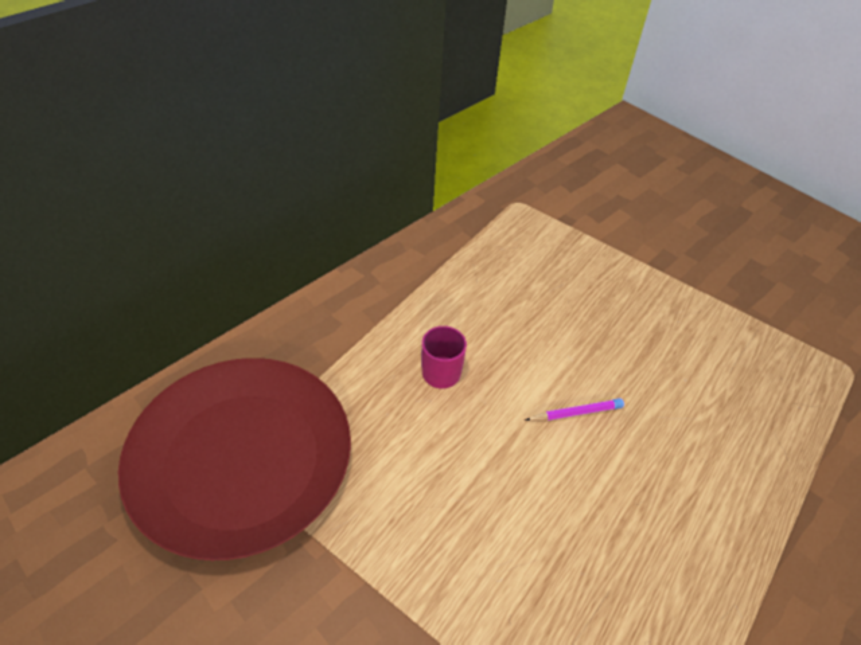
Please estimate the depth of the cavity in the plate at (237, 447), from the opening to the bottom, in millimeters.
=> 16 millimeters
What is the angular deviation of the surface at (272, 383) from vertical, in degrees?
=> 62°
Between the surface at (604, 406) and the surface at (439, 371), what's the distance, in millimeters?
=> 139 millimeters
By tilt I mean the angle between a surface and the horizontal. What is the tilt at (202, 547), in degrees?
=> 32°
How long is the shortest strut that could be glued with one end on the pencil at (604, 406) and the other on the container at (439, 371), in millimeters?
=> 64 millimeters
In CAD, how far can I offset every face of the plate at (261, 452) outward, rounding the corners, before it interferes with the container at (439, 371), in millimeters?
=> 75 millimeters
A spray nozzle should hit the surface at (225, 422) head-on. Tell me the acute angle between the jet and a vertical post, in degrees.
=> 0°
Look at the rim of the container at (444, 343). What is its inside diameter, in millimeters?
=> 33 millimeters
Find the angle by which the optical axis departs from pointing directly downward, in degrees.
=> 40°
